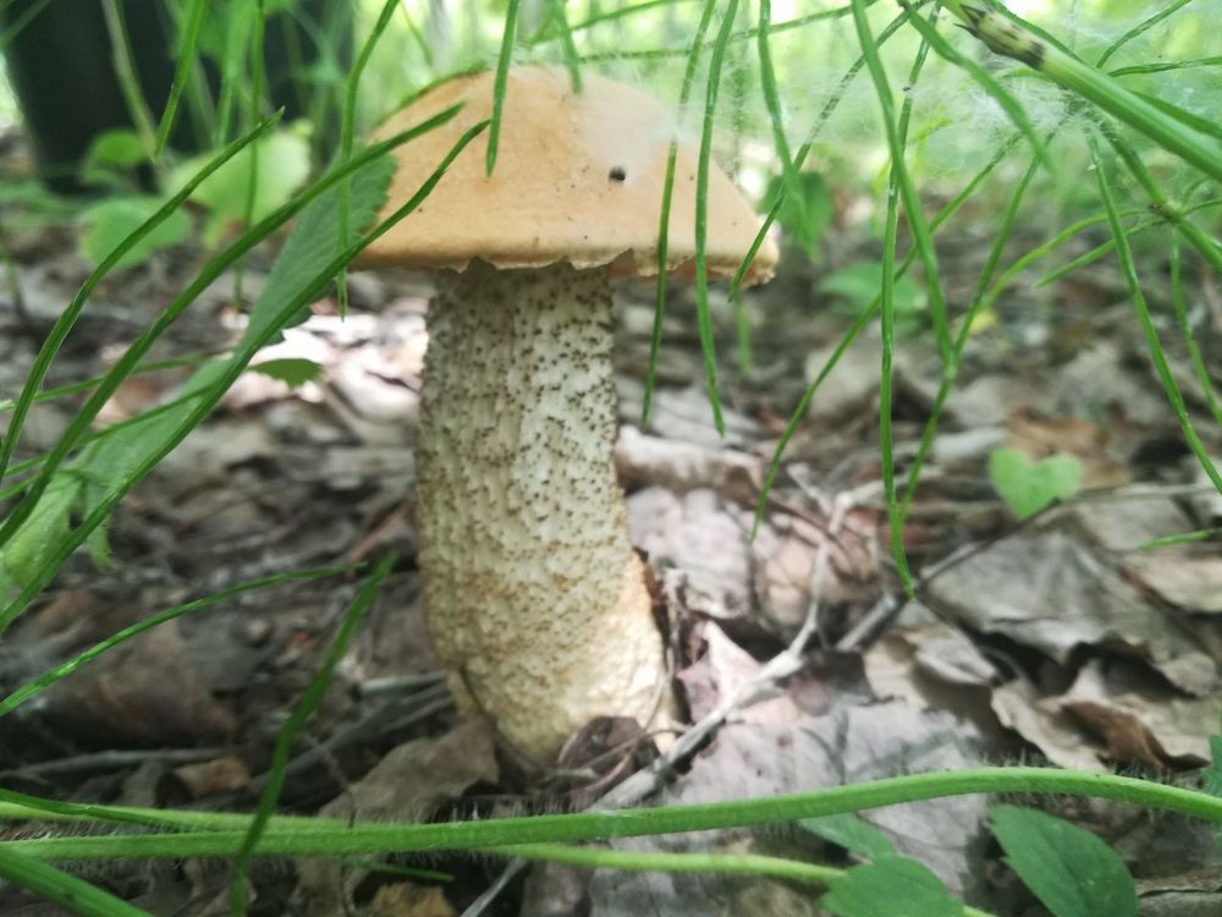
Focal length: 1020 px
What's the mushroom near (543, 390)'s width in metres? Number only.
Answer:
0.080
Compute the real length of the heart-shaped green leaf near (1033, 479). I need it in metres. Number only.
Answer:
0.024
